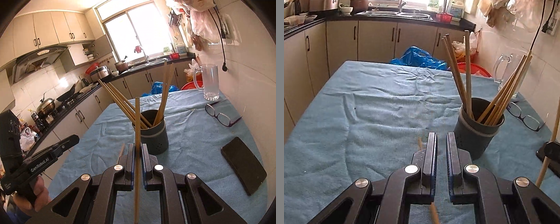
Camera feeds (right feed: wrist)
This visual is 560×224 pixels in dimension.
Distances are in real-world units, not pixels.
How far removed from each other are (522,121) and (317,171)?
1.742 ft

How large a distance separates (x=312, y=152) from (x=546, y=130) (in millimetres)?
620

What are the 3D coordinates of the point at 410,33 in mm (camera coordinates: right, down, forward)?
(-121, -699, 1315)

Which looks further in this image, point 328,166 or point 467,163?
point 328,166

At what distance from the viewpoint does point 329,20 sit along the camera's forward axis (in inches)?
45.49

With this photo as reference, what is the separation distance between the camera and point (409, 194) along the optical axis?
0.239 ft

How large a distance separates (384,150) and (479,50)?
1.212m

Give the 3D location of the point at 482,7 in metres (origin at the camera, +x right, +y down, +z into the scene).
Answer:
(0.427, -0.762, 0.934)

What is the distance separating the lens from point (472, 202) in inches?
2.80

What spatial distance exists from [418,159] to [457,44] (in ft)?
4.220

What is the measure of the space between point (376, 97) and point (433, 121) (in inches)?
6.44

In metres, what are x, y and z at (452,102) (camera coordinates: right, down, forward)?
(0.086, -0.027, 0.452)

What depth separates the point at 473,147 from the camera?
274mm

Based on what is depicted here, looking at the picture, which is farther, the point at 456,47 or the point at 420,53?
the point at 456,47

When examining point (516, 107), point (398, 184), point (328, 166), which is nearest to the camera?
point (398, 184)

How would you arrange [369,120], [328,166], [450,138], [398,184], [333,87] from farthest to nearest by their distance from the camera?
[333,87], [369,120], [328,166], [450,138], [398,184]

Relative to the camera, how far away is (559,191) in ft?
0.749

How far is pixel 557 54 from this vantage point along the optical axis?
460 mm

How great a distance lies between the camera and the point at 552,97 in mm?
509

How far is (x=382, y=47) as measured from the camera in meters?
1.379

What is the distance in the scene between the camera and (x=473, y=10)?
1280 millimetres

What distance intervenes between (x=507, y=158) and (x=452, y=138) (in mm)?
270

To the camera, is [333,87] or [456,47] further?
[456,47]
